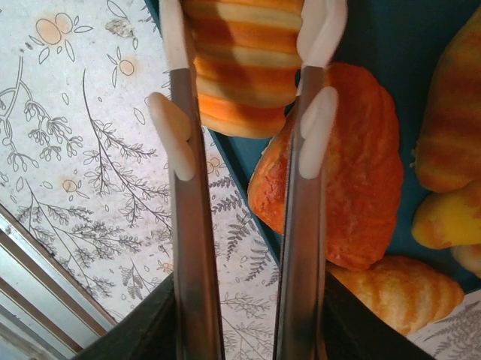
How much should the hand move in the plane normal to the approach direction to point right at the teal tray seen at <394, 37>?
8.8 centimetres right, 7.1 centimetres up
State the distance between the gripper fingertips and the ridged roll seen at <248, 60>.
9.2 centimetres
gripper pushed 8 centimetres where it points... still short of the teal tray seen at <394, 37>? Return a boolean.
True
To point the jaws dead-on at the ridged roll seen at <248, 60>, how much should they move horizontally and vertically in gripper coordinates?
0.1 centimetres right, 6.2 centimetres up
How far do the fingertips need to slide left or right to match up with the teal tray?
8.8 centimetres right
